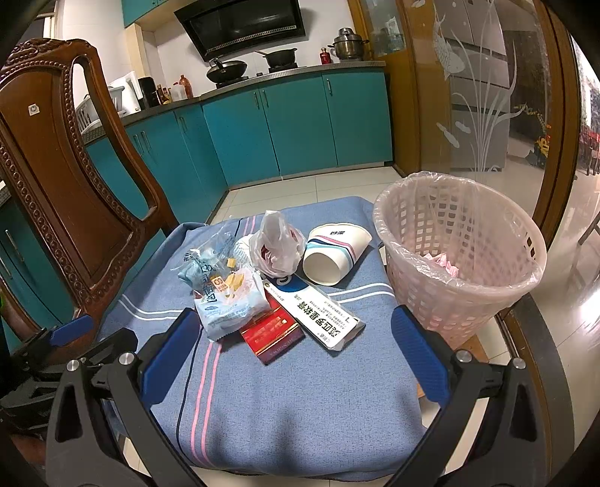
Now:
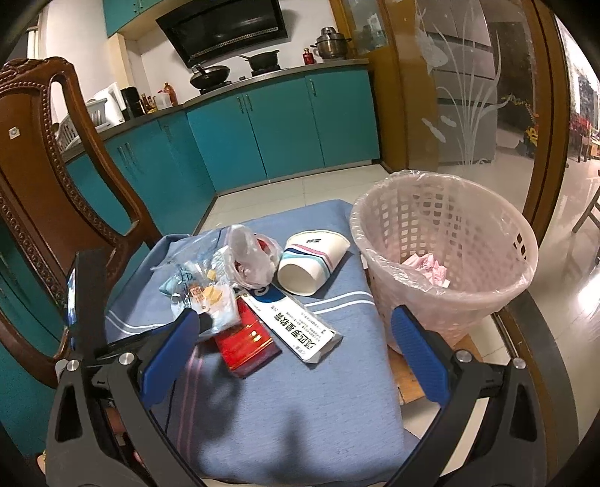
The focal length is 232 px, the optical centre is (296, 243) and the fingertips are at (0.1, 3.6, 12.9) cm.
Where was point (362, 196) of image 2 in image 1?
[383, 192]
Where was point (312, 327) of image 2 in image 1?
[336, 315]
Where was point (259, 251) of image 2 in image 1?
[290, 238]
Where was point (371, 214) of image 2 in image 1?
[391, 211]
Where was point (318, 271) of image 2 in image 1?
[343, 261]
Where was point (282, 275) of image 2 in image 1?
[307, 265]
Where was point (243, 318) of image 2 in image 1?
[269, 302]
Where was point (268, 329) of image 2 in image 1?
[291, 317]
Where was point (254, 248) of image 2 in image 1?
[286, 234]
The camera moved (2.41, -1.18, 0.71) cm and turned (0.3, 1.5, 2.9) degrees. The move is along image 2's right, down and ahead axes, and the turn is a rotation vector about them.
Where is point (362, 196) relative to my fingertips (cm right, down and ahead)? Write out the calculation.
Same point in image 1: (383, 192)
Lens distortion: too large to triangulate
Estimated depth ≈ 33.5 cm
Right of the camera ≈ 9.8 cm
Down from the camera ≈ -7.1 cm
Offset = (right, down, depth) - fingertips = (9.8, -7.1, 33.5) - (0.1, 3.6, 12.9) = (9.7, -10.7, 20.6) cm
Between the fingers? no
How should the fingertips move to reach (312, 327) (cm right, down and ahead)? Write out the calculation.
Same point in image 1: (336, 315)
Lens distortion: too large to triangulate
Estimated depth ≈ 22.2 cm
Right of the camera ≈ 1.6 cm
Down from the camera ≈ 8.5 cm
Offset = (right, down, depth) - fingertips = (1.6, 8.5, 22.2) - (0.1, 3.6, 12.9) = (1.5, 4.9, 9.3) cm
Between the fingers? no
